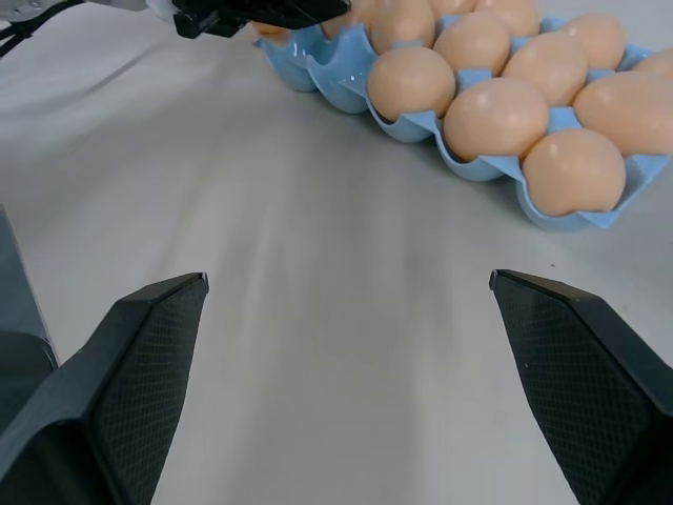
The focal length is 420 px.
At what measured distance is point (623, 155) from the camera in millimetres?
192

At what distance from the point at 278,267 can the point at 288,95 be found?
5.79 inches

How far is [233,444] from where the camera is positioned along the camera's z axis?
149mm

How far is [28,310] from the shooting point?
0.644 feet

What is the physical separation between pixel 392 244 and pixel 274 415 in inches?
3.70

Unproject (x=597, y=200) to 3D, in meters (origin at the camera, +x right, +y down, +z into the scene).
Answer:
(0.110, -0.021, 0.170)

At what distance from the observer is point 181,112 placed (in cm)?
28.6

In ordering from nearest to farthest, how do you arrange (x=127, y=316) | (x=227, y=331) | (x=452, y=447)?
1. (x=127, y=316)
2. (x=452, y=447)
3. (x=227, y=331)

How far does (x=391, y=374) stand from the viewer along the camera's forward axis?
162 millimetres

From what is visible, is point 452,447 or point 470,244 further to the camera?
point 470,244

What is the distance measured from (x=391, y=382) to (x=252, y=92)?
0.743ft

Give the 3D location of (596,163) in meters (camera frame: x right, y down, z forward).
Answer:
(0.108, -0.036, 0.168)

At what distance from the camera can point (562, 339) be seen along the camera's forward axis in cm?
7.4

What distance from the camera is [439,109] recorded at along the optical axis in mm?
214

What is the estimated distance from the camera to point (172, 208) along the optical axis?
0.23 meters

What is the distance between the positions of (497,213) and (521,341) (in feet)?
0.43
